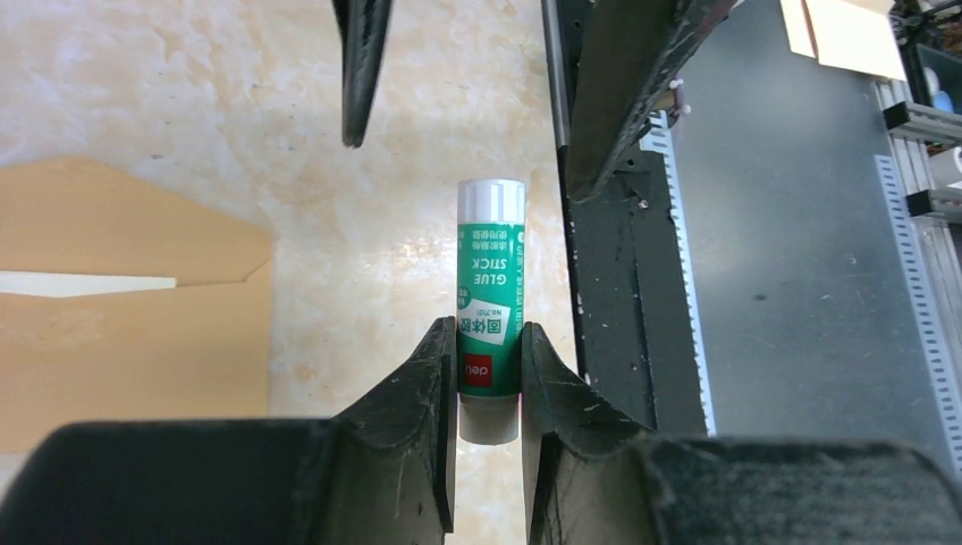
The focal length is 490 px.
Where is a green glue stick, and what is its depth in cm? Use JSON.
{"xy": [490, 301], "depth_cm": 13.3}
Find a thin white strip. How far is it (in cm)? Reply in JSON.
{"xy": [85, 285], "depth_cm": 28.4}
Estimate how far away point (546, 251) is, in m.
0.41
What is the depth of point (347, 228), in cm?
35.3
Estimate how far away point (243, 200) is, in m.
0.33
